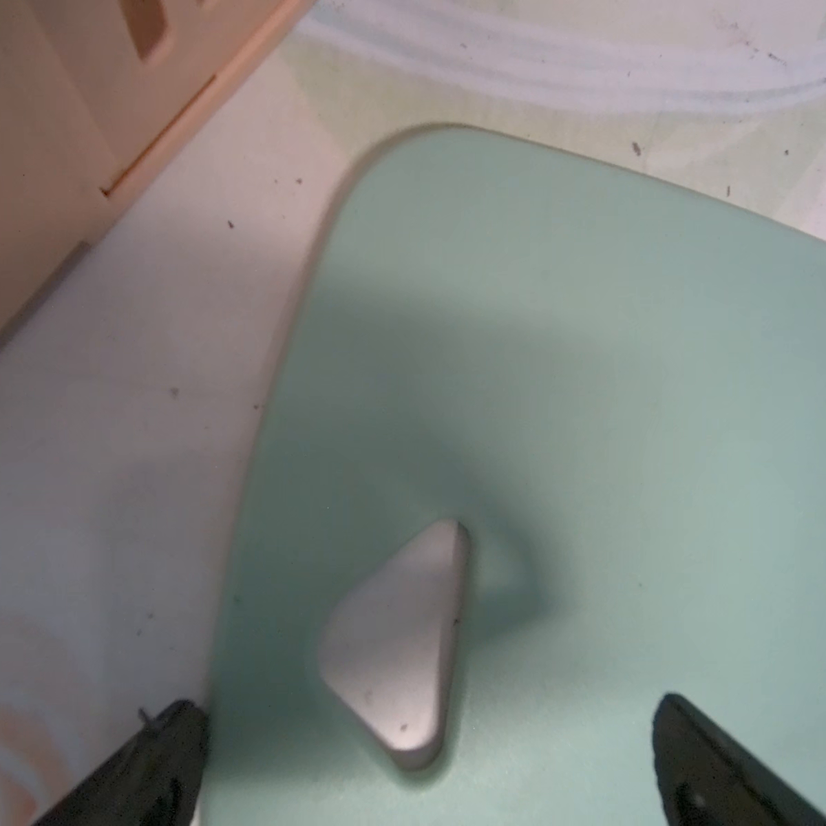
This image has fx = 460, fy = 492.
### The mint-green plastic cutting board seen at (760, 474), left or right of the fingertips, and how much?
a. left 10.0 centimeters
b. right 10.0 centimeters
b.

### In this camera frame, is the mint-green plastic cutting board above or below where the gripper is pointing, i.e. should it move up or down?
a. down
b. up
b.

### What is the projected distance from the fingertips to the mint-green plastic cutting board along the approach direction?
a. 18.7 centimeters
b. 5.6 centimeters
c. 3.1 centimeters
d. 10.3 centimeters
b.

